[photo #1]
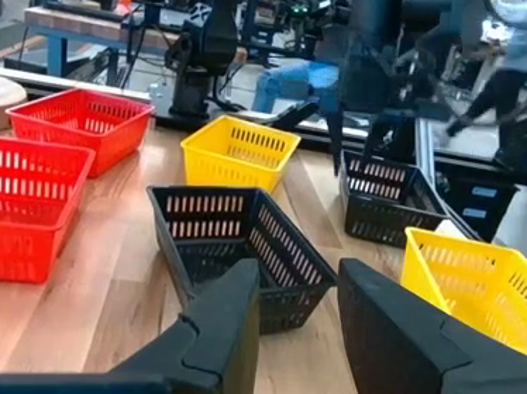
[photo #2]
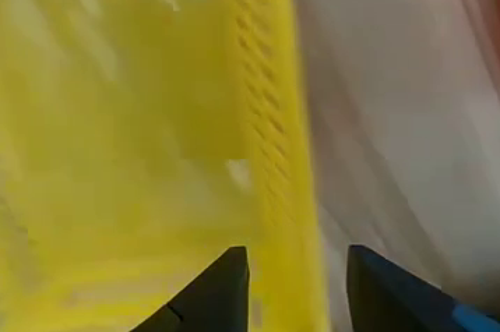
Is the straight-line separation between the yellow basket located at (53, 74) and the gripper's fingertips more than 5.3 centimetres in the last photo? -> Yes
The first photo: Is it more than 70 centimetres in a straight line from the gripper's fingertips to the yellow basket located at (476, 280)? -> No
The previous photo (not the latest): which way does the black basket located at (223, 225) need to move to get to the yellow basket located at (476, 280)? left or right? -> right
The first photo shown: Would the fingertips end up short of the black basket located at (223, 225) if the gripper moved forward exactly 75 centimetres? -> No
